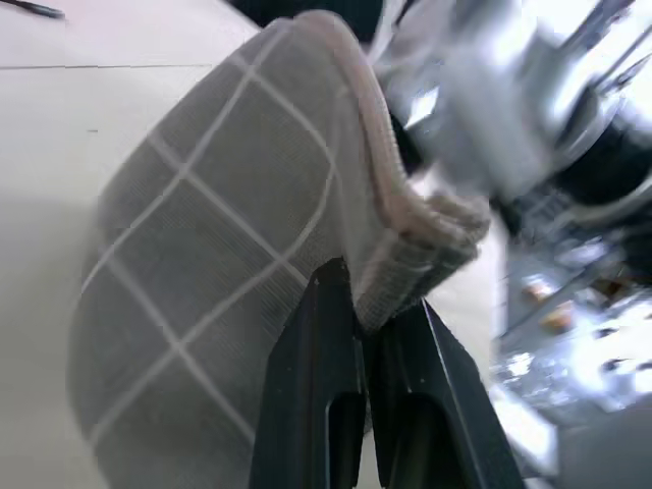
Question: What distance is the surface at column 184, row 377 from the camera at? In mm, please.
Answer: 98 millimeters.

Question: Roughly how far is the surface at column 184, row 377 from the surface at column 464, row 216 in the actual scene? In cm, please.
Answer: 7.6 centimeters.

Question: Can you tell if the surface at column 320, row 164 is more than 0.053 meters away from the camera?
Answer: Yes.

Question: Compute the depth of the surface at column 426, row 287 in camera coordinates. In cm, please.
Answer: 6.4 centimeters.

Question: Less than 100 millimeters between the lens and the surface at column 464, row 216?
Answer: Yes.

